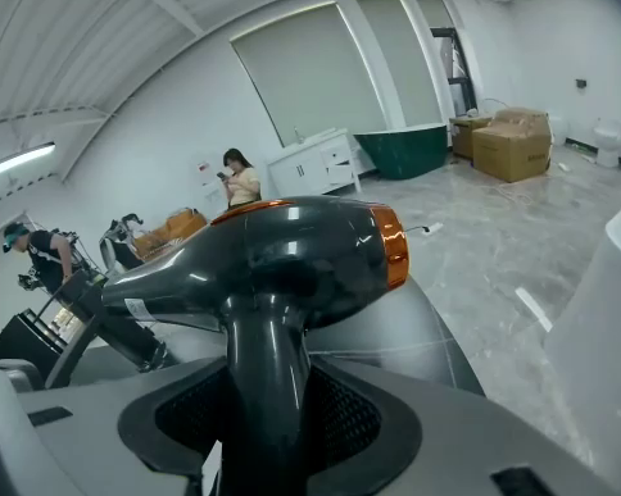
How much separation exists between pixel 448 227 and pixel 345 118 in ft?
6.73

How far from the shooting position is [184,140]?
225.7 cm

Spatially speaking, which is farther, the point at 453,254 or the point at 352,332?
the point at 453,254

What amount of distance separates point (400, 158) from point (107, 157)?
173.24 inches

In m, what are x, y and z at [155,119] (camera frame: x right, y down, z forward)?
(-2.144, -1.943, 2.012)

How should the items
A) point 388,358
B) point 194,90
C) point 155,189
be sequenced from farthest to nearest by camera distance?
point 155,189
point 194,90
point 388,358

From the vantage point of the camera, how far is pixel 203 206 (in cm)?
277.0

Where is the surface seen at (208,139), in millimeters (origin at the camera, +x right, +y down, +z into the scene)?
(-1383, -1583, 2331)

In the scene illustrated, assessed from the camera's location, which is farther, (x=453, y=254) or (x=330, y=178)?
(x=330, y=178)

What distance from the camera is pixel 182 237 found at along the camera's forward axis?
2313mm

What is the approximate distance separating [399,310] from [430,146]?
2.67 metres

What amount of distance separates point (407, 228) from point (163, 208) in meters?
3.42

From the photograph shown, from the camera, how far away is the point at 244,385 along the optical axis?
0.238 ft

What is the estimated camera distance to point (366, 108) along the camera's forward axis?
8.034 ft

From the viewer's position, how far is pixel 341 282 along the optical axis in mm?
92

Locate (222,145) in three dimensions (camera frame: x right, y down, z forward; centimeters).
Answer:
(-119.2, -148.3, 241.1)

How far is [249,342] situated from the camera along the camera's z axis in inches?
3.07

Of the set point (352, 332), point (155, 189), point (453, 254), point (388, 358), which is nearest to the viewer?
point (388, 358)

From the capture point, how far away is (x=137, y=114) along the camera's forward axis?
1.89 metres

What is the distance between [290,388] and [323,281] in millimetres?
52

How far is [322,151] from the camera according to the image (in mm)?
2159

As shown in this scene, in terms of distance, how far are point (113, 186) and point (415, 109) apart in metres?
4.98

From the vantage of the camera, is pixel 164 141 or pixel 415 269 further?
pixel 164 141
